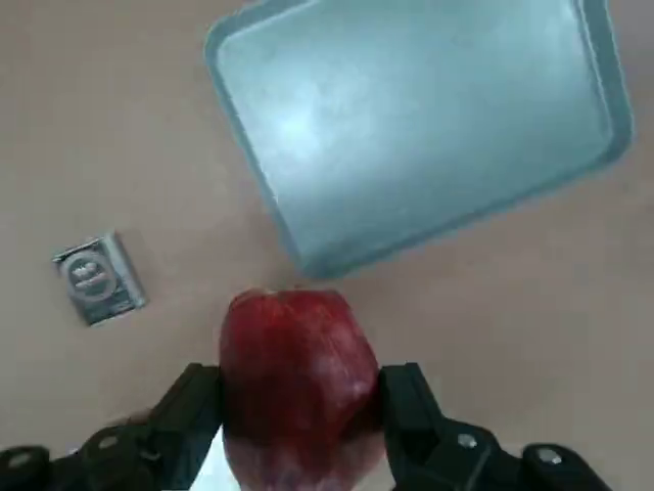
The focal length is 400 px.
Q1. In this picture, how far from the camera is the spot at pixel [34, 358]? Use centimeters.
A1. Approximately 39.6 centimeters.

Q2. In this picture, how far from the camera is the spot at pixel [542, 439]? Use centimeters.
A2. Approximately 44.9 centimeters.

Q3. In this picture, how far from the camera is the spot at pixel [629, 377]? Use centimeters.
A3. Approximately 43.9 centimeters.

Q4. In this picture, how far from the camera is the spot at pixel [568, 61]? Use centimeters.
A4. Approximately 36.9 centimeters.

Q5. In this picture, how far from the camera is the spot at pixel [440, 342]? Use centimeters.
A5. Approximately 41.8 centimeters.

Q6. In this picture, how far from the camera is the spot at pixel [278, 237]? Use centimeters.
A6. Approximately 38.7 centimeters.

